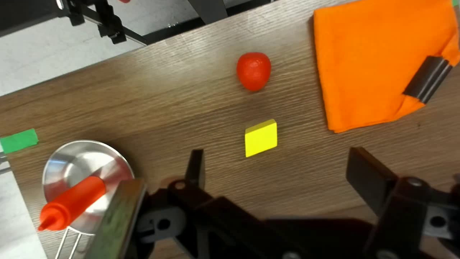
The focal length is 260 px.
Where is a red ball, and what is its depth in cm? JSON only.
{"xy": [254, 66], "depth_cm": 31.9}
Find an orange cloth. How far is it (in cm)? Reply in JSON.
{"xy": [377, 35], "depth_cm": 31.2}
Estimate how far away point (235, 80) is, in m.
0.35
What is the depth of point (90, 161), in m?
0.38
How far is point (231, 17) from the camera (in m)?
0.34
